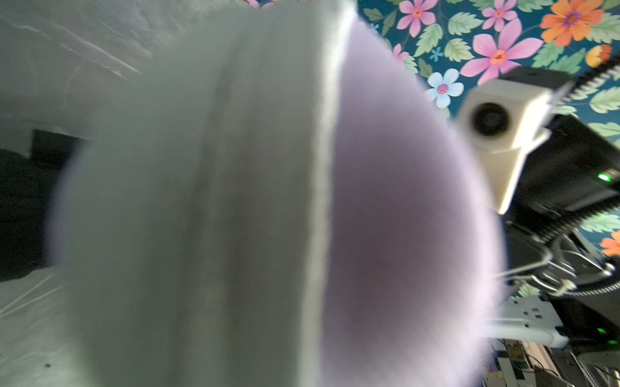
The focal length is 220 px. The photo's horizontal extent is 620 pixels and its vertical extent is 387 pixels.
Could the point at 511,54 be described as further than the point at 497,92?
Yes

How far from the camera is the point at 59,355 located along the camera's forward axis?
0.151m

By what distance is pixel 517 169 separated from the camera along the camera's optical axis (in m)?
0.124

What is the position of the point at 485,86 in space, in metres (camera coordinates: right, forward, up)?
(0.103, 0.119, 0.056)

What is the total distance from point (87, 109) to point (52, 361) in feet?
0.640

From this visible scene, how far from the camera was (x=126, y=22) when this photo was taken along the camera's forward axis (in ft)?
0.863

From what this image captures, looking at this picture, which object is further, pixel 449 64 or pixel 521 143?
pixel 449 64

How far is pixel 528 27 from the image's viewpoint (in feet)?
1.604

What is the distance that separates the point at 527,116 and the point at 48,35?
14.49 inches

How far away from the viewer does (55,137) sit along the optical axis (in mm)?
152

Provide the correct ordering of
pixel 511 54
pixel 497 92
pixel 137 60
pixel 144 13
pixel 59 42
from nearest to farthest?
pixel 497 92 < pixel 59 42 < pixel 137 60 < pixel 144 13 < pixel 511 54

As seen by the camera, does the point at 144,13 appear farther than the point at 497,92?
Yes

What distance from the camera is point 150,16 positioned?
11.62 inches

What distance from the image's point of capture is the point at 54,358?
149mm

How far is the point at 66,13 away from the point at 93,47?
0.031 m

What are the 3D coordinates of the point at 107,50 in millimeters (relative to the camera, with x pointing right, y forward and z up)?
(-210, 236, 149)

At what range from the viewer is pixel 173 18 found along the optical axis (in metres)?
0.328

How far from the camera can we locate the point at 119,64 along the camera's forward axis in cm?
24.2

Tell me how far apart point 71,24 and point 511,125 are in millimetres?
374

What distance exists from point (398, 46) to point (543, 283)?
62.2cm

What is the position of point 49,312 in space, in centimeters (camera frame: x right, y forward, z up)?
(-17.8, 15.3, -7.8)

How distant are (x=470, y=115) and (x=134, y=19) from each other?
38.0 cm

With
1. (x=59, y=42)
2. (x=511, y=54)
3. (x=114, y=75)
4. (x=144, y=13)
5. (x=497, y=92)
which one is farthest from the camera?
(x=511, y=54)
